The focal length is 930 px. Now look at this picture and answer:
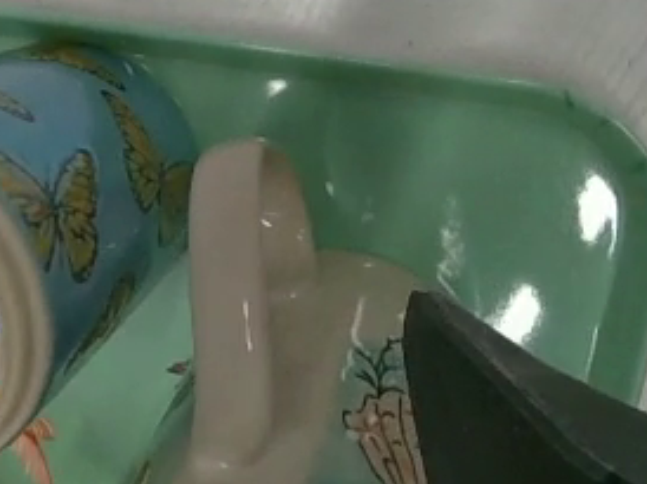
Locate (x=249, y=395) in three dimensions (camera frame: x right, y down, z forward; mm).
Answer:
(-15, 31, 190)

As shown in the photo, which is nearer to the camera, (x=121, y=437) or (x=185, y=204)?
(x=185, y=204)

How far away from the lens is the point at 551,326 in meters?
0.280

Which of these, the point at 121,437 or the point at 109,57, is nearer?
the point at 109,57

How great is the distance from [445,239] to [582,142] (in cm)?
4.6

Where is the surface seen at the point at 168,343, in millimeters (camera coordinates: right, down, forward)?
(-51, 33, 302)

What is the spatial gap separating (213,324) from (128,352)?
4.67 inches

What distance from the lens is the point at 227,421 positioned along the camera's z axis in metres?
0.187

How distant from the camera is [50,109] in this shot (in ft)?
0.704

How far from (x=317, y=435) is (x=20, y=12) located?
0.513 ft

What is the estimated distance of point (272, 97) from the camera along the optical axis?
269 millimetres

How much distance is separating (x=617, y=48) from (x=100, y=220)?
144mm

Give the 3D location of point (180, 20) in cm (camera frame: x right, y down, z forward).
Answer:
(-4.2, -6.5, 26.8)

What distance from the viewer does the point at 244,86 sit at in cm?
26.8

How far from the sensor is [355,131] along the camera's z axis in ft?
0.880

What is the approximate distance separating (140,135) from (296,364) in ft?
0.241

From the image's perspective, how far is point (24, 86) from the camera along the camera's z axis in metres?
0.220

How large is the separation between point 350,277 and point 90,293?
0.091m

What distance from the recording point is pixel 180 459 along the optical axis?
7.54 inches

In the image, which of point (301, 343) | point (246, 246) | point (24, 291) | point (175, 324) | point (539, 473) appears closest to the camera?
point (539, 473)

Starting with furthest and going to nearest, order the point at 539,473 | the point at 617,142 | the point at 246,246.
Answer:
1. the point at 617,142
2. the point at 246,246
3. the point at 539,473

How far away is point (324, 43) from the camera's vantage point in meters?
0.264

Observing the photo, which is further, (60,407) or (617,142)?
(60,407)
